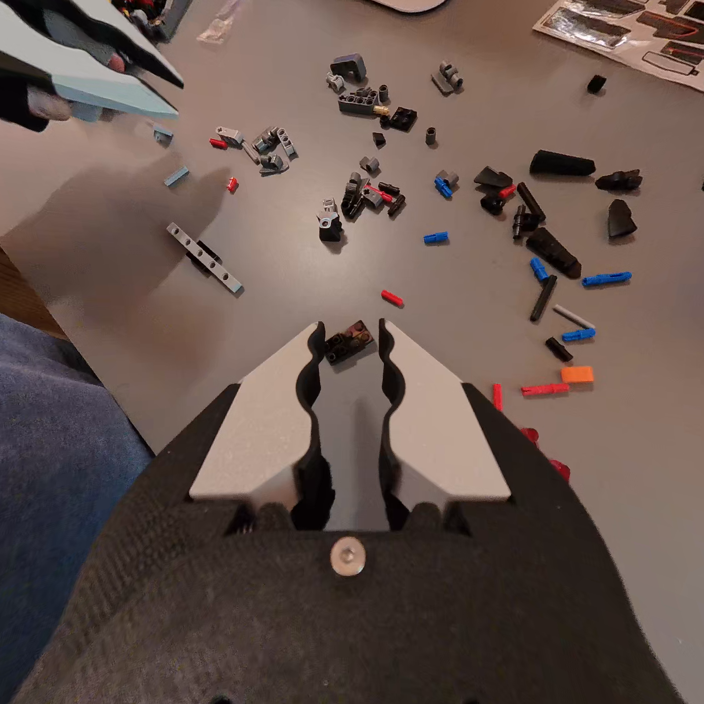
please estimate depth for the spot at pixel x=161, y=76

Measured from the camera, the spot at pixel x=161, y=76 is 207 mm away.

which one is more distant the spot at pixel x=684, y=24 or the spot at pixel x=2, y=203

Comparing the spot at pixel x=684, y=24 with the spot at pixel x=2, y=203, the object at greater depth is the spot at pixel x=2, y=203.

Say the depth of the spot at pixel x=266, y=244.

The spot at pixel x=266, y=244 appears at a camera distance of 227 mm.

